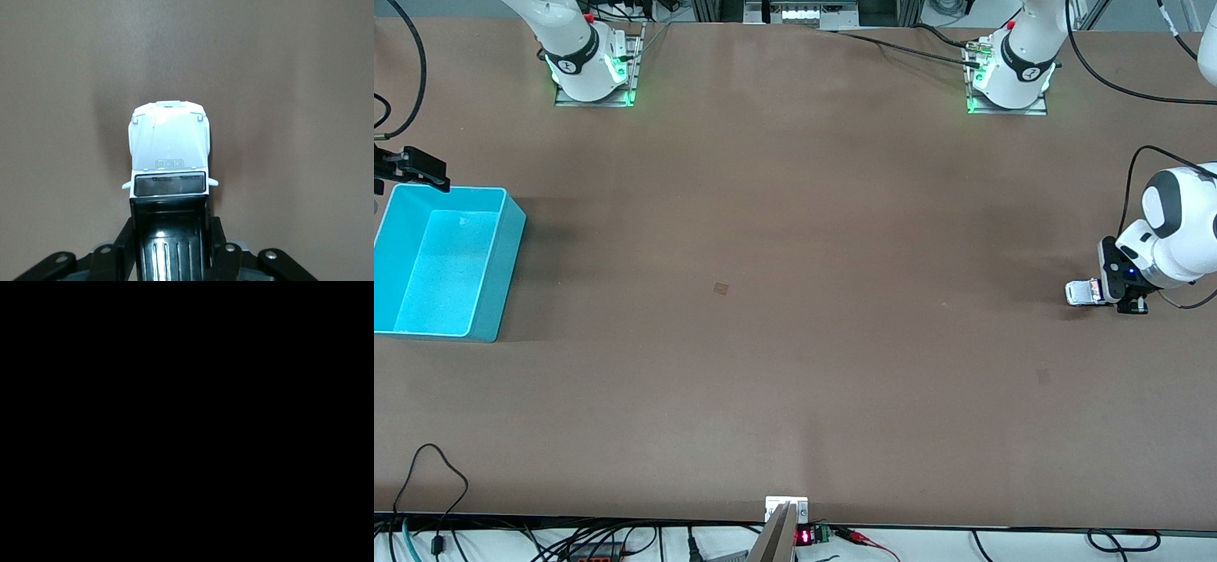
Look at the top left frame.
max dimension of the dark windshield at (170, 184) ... 1.6in
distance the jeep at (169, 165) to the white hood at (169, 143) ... 0.5in
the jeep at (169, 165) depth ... 5.2in
